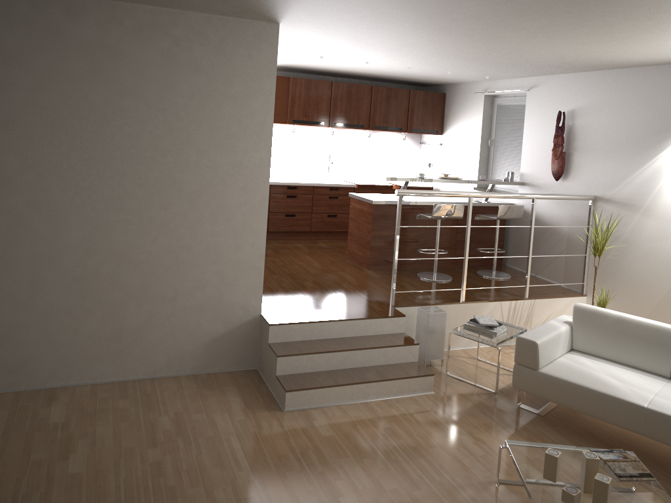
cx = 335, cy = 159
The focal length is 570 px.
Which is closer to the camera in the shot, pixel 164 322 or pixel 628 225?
pixel 164 322

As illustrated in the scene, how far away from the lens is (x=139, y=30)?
4.18m

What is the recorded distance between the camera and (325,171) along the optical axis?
843 cm

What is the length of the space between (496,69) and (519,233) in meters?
2.03

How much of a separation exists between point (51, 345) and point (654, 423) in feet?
13.3

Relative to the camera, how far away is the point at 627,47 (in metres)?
4.56

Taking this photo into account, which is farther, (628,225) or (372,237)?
(372,237)

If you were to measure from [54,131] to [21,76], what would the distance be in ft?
1.40

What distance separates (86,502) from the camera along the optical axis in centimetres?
293

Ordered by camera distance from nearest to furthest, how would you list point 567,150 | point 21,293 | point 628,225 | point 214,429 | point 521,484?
point 521,484, point 214,429, point 21,293, point 628,225, point 567,150

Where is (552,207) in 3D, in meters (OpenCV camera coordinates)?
(2.47, 0.54, 6.52)

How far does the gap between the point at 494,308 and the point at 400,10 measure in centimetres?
322

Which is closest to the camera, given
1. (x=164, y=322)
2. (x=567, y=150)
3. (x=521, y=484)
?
(x=521, y=484)

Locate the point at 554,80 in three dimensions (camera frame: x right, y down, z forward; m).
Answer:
(2.51, -0.91, 6.59)

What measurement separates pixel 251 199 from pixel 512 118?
4205mm

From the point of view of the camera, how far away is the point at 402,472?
3377mm

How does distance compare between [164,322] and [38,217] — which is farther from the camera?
[164,322]

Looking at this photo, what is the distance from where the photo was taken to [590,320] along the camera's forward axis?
4.47 m

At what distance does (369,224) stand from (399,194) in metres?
1.47

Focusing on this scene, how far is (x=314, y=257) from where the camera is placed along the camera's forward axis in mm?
6895

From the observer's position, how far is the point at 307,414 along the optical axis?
13.1 ft

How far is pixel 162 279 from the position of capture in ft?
14.3

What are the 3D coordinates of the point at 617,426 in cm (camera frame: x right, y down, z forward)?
(183, 173, 373)
